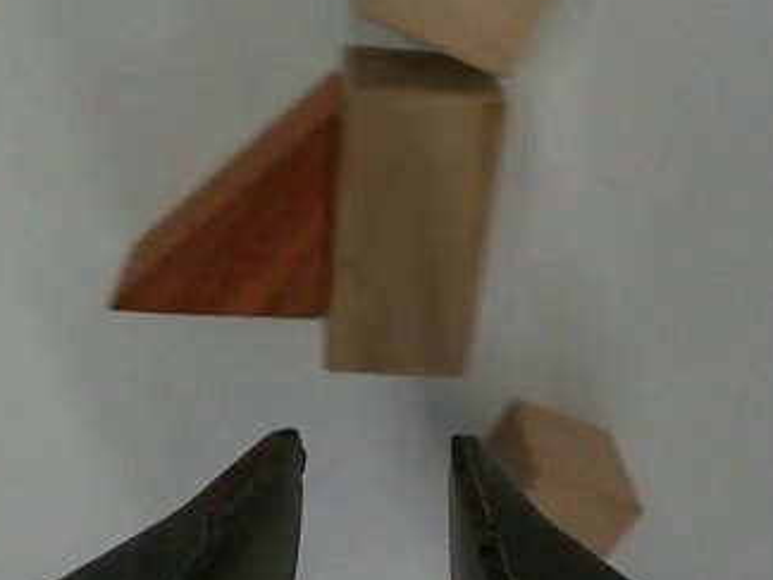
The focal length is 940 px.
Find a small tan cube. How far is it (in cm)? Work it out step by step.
Location: (569, 464)
Edge pixels: (512, 409), (628, 526)
Apparent span = √((628 - 512)² + (526 - 409)²) = 165 px
Physical span ≈ 3.9 cm
Distance = focal length · physical span / apparent span = 940 · 3.9 / 165 = 22.2 cm
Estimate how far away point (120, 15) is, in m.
0.18
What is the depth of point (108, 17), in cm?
18.1
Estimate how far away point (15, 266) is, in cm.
20.8
